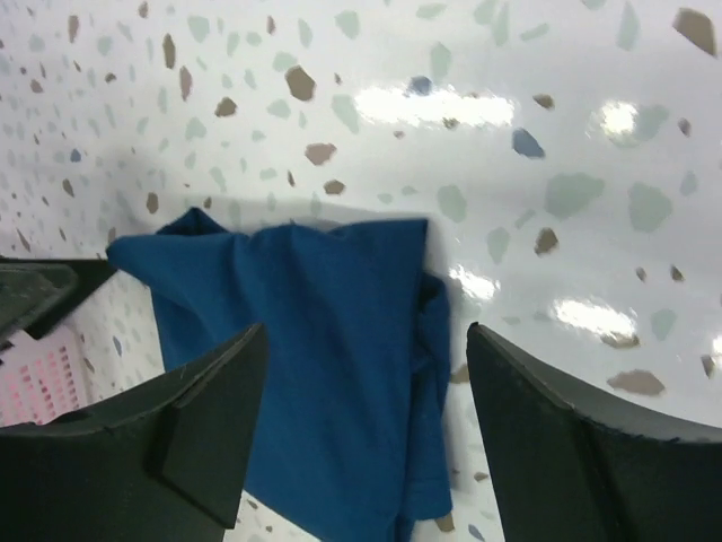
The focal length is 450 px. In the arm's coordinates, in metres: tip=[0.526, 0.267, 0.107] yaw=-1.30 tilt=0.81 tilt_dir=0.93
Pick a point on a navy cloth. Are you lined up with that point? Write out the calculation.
Navy cloth: at (350, 460)
Going straight down, the gripper lands at: (462, 274)
Offset right in the picture ≈ -0.045 m
Offset up in the picture ≈ -0.105 m
Picture right, in the arm's axes = (cos(yaw), sin(yaw)) = (cos(-1.30), sin(-1.30)) = (0.267, -0.964)
Picture up, in the arm's axes = (-sin(yaw), cos(yaw)) = (0.964, 0.267)
Move = offset right × picture right + offset up × picture up = -0.045 × (0.267, -0.964) + (-0.105) × (0.964, 0.267) = (-0.113, 0.015) m
New position = tip + move = (0.526, 0.267) + (-0.113, 0.015) = (0.413, 0.282) m
Distance to move = √((-0.113)² + 0.015²) = 0.114 m
Lined up (within 0.02 m)? 0.114 ≥ 0.02, so no
